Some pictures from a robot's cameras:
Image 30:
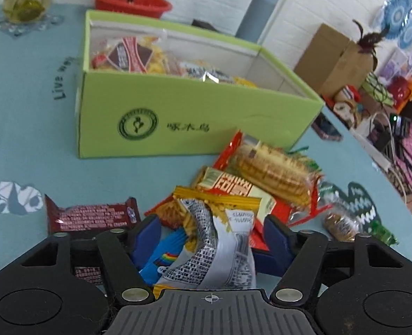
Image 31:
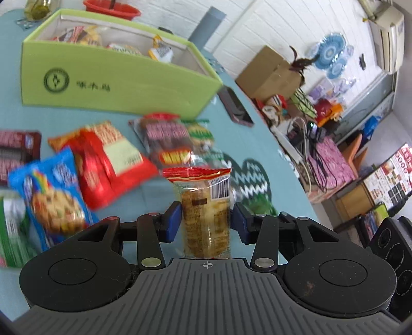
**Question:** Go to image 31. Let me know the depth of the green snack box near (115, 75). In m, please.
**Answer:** 0.192 meters from the camera.

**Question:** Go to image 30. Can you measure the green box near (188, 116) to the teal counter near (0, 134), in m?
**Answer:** Estimated: 0.193 meters.

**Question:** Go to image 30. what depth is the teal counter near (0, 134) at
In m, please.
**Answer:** That's 0.197 meters.

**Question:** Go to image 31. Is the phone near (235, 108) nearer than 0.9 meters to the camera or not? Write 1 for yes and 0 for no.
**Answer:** 1

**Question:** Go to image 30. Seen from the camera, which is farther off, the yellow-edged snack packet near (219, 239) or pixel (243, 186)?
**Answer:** Pixel (243, 186) is the farther one.

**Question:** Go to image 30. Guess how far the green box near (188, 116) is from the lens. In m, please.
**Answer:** Its depth is about 0.237 meters.

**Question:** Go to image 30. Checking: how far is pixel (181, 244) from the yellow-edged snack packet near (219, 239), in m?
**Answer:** My estimate is 0.041 meters.

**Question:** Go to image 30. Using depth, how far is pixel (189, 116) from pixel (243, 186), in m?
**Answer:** Straight line: 0.080 meters.

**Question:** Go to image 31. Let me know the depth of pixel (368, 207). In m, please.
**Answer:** I'd estimate 1.816 meters.

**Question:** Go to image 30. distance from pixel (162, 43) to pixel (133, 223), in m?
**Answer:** Roughly 0.252 meters in a straight line.

